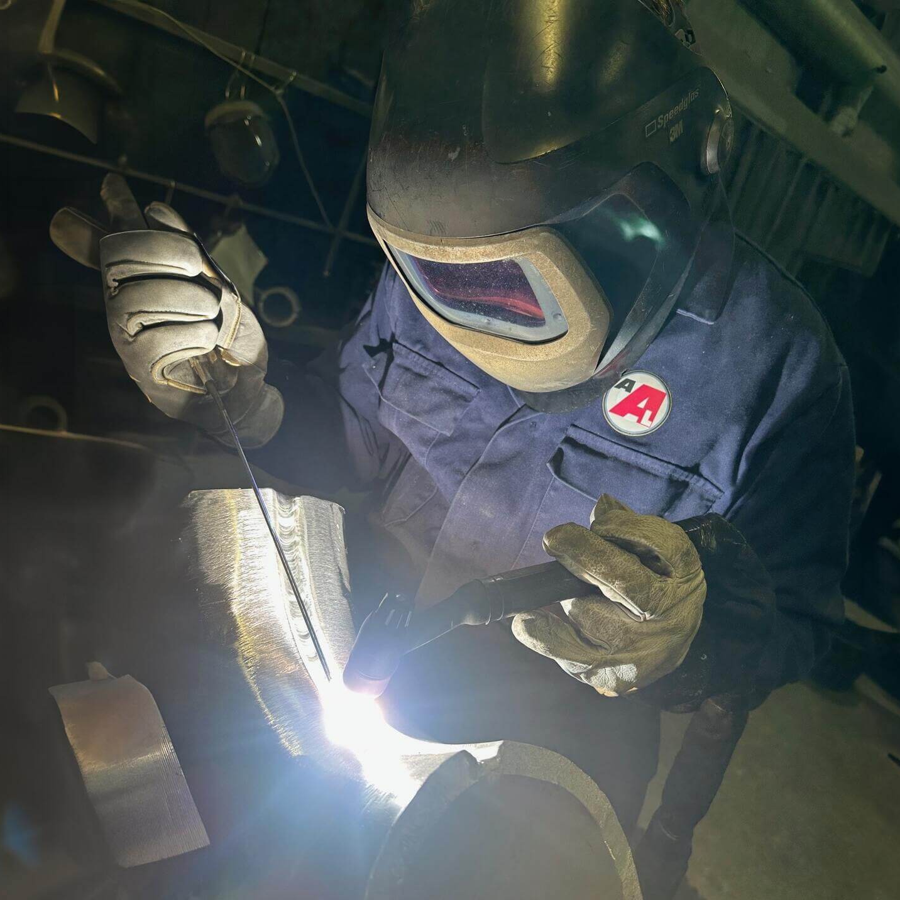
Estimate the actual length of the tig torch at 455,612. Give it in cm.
I'd say 19.3 centimetres.

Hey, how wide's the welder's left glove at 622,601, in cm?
Looks like 10.7 centimetres.

